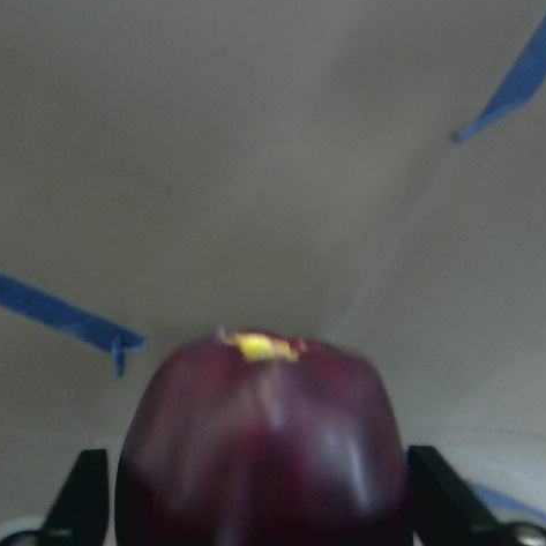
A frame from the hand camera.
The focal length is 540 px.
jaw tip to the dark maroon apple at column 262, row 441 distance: 1.9 centimetres.
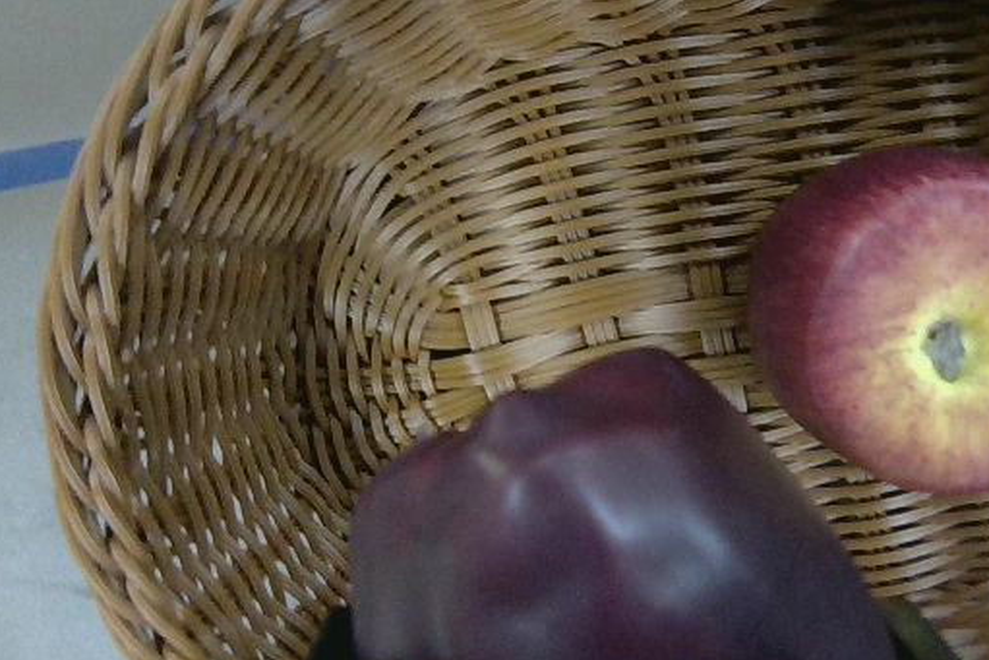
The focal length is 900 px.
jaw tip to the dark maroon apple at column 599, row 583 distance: 4.5 centimetres.
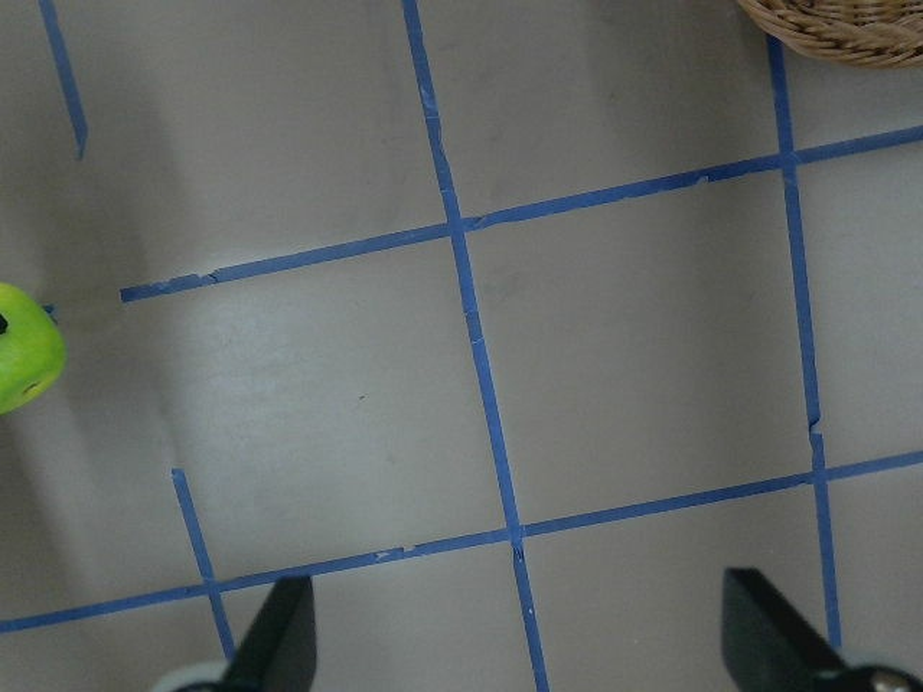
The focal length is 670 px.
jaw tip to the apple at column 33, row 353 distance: 38.3 centimetres.
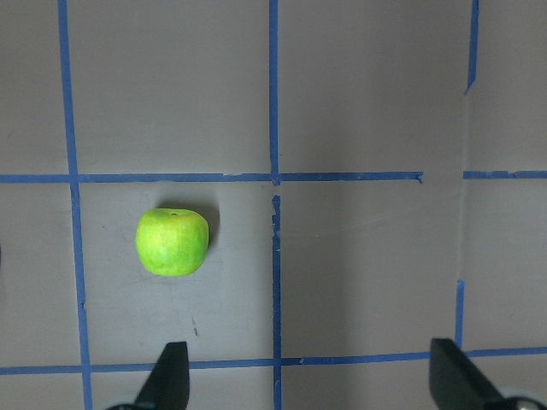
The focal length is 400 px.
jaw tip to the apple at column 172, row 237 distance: 28.0 centimetres.
